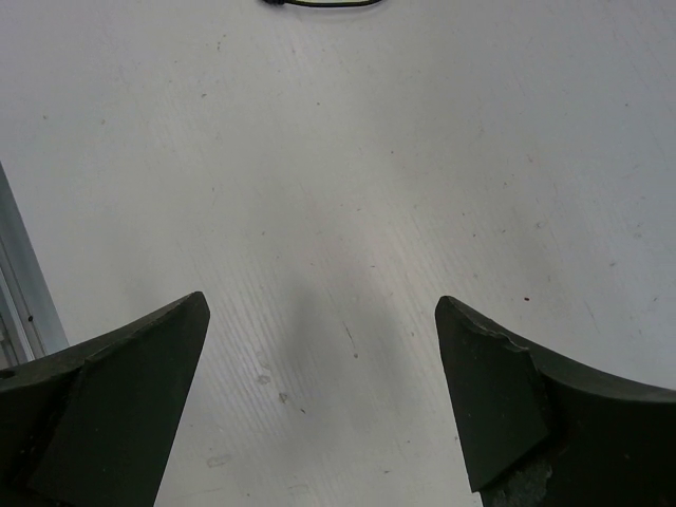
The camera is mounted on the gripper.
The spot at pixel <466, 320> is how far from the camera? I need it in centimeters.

Roughly 12.0 centimeters

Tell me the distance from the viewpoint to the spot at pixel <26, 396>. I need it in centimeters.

Roughly 6.4 centimeters

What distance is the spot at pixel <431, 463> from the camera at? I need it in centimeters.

Roughly 23.0 centimeters

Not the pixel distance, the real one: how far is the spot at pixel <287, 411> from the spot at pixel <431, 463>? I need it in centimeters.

Roughly 8.5 centimeters

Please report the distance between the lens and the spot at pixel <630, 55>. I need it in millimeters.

Roughly 247 millimeters

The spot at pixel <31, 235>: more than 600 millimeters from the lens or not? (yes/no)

No

